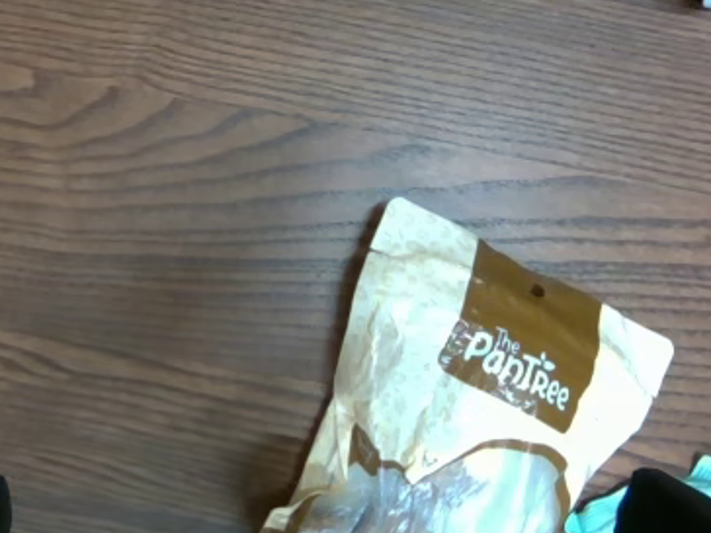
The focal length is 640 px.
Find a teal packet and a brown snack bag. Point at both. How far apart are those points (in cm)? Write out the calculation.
Teal packet: at (592, 524), depth ≈ 29.4 cm
Brown snack bag: at (501, 377), depth ≈ 25.9 cm
Difference in the image plane ≈ 9.2 cm
Depth difference = 29.4 - 25.9 = 3.5 cm
Straight-line distance = sqrt(difference in the image plane^2 + depth difference^2) = sqrt(9.2^2 + 3.5^2) = 9.8 cm
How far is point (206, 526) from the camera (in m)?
0.296
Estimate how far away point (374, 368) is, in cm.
26.1
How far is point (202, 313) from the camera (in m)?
0.296
